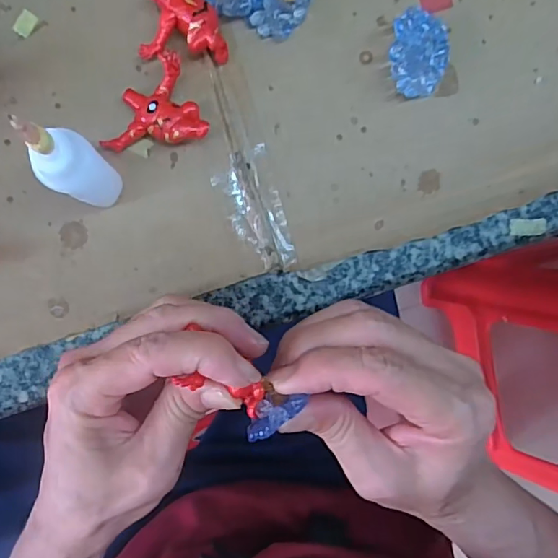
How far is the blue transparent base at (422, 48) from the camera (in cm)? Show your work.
Endpoints: (416, 8), (416, 99)
True size ≈ 4.2 cm
Size in pixels = 99 − 8 = 91 px
Focal length ≈ 510 px
Depth = focal length × true size / size in pixels = 510 × 4.2 / 91 = 23.5 cm
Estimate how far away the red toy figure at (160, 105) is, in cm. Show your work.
Endpoints: (174, 52), (103, 148)
True size ≈ 5.5 cm
Size in pixels = √((174 − 103)² + (148 − 52)²) = 119 px
Depth = focal length × true size / size in pixels = 510 × 5.5 / 119 = 23.6 cm
